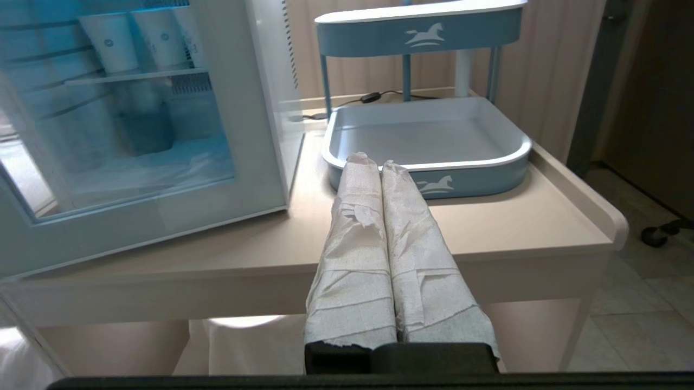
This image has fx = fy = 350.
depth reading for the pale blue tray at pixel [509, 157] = 527 mm.
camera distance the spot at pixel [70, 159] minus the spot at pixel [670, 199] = -1187 mm.
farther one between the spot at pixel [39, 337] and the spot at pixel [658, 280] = The spot at pixel [658, 280].
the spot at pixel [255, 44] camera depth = 424 mm.
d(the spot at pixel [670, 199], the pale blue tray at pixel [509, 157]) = 1840 mm.
